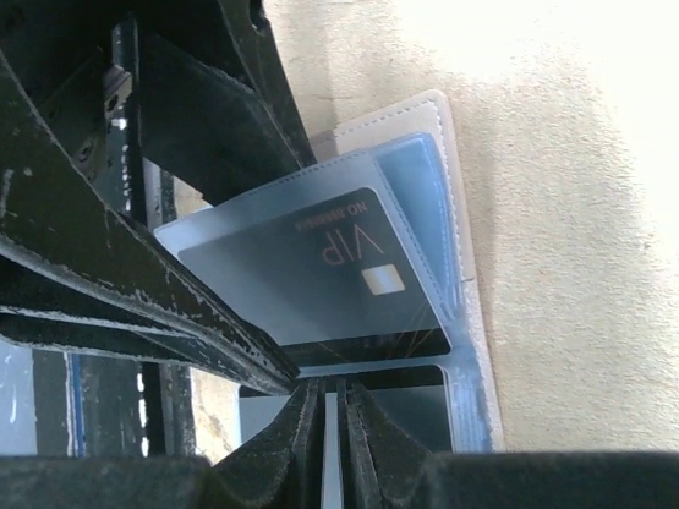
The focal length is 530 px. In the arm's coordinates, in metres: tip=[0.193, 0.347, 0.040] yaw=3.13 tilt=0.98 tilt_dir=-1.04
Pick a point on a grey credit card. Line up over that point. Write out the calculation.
Grey credit card: at (312, 272)
Going straight down, the gripper lands at: (368, 363)
Offset right in the picture ~ -0.009 m
Offset up in the picture ~ 0.028 m
Picture right, in the arm's axes = (cos(yaw), sin(yaw)) = (cos(3.13), sin(3.13)) = (-1.000, 0.012)
Picture up, in the arm's axes = (-sin(yaw), cos(yaw)) = (-0.012, -1.000)
Move = offset right * picture right + offset up * picture up = -0.009 * (-1.000, 0.012) + 0.028 * (-0.012, -1.000) = (0.009, -0.028) m
Goal = tip + move = (0.193, 0.347) + (0.009, -0.028) = (0.202, 0.319) m
Length of the move = sqrt(0.009**2 + (-0.028)**2) = 0.029 m
Lined up before moving (within 0.02 m)? 0.029 >= 0.02, so no
